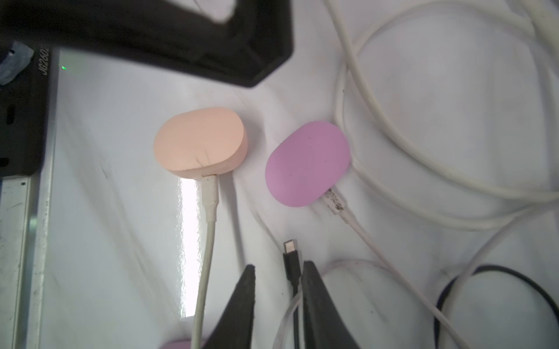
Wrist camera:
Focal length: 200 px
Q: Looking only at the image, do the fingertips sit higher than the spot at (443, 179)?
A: no
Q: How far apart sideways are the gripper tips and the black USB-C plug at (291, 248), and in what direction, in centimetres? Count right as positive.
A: 1.2
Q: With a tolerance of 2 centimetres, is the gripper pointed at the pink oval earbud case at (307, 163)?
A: no
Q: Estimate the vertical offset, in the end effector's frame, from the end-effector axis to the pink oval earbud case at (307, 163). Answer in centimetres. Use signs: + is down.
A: -3.6
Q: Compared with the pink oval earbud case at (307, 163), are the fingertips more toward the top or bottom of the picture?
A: bottom
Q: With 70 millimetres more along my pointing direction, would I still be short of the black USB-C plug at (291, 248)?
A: no
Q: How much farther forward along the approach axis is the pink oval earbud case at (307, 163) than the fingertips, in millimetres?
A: 48
